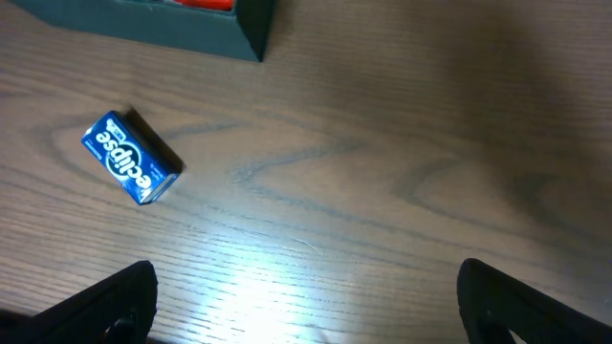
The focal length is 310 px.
Not the pixel distance, the real one: how far is the surface at (497, 144) from the surface at (384, 195)? In mm, please. Answer in JSON.
=> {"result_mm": 102}
Estimate the real-world distance between the surface at (588, 246) and the surface at (158, 78). In mm, please. Answer in JSON.
=> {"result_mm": 389}
I'd like the distance from the camera to the surface at (497, 144). In mm, please. Answer in JSON.
=> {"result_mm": 256}
please estimate depth for the surface at (588, 246)
In mm, please. Answer in JSON.
=> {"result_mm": 248}
Between the surface at (48, 159) and the surface at (104, 109), how far is it? In mm, please. Answer in JSON.
=> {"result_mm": 70}
